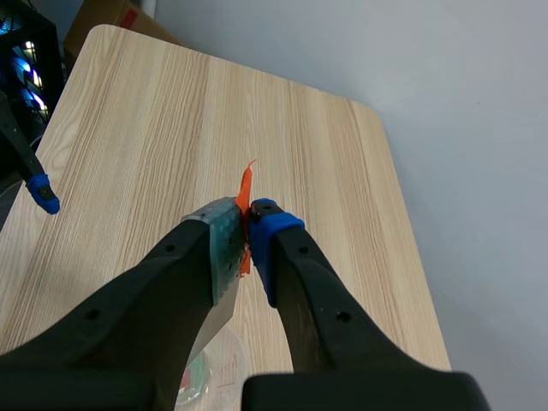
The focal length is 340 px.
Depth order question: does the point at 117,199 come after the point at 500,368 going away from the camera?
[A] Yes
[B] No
[B] No
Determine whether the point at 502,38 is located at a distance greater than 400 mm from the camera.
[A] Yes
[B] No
[A] Yes
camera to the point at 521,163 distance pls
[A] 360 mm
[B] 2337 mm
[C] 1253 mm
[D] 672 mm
[D] 672 mm
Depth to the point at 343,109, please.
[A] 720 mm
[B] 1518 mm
[A] 720 mm
